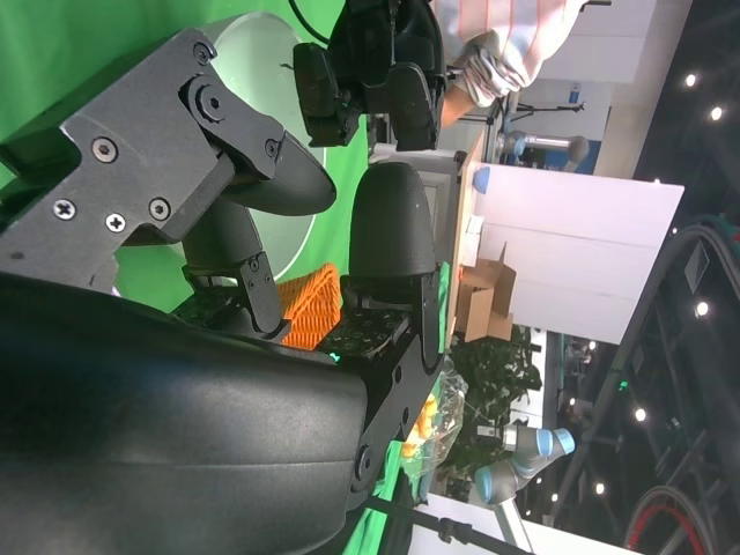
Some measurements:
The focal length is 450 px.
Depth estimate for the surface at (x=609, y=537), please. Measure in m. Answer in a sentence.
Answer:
The distance from the camera to the surface at (x=609, y=537) is 5.48 m.
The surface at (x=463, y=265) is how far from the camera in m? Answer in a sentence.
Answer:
The image puts the surface at (x=463, y=265) at a depth of 2.57 m.
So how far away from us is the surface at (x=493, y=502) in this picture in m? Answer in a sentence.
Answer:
The z-distance from the camera to the surface at (x=493, y=502) is 1.60 m.
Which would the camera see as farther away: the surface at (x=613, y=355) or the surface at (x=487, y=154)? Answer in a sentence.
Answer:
Comparing the surface at (x=487, y=154) and the surface at (x=613, y=355), the more distant object is the surface at (x=613, y=355).
